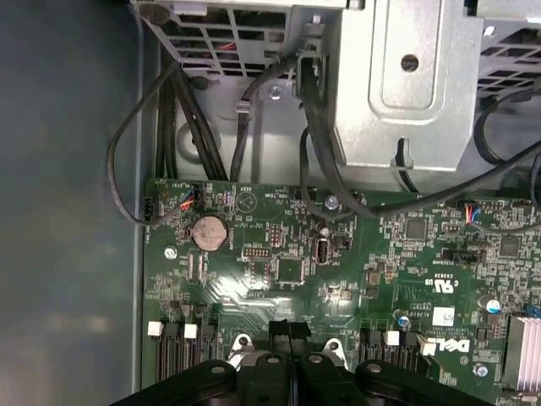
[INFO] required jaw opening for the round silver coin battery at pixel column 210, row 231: 2 centimeters
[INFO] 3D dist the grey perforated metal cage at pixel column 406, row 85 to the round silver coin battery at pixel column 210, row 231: 13 centimeters
